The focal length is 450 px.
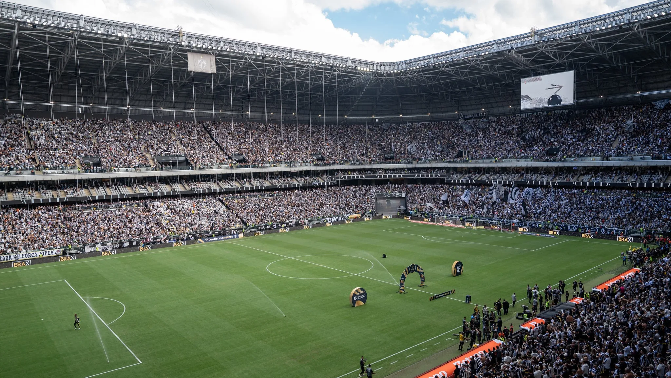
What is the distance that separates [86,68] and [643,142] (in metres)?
69.7

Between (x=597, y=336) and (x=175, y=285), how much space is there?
27.4m

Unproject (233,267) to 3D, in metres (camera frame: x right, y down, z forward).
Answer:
(-8.92, 6.87, 39.06)

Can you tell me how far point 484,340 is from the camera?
2312cm

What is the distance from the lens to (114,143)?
59.7 m

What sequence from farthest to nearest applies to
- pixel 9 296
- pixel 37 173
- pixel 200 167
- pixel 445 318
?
pixel 200 167 → pixel 37 173 → pixel 9 296 → pixel 445 318

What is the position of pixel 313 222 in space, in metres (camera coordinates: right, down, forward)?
(-3.10, 4.78, 63.78)

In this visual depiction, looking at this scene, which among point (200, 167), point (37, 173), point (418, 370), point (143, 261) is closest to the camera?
point (418, 370)

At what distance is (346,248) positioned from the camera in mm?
46719

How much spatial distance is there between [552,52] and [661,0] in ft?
43.7

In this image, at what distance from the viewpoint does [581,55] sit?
179 ft

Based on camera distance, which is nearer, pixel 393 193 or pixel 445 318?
pixel 445 318

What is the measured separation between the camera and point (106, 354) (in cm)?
2162

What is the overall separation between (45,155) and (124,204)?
10608 millimetres

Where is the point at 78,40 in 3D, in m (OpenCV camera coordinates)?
(-25.76, -14.91, 44.97)

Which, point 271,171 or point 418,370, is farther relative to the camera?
point 271,171

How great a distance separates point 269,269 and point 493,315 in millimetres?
19895

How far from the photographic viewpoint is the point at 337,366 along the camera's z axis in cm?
2025

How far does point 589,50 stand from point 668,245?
1037 inches

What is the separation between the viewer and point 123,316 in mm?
26859

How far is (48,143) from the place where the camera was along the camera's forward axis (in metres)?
55.2

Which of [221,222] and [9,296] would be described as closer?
[9,296]

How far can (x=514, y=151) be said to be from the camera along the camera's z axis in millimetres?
68562
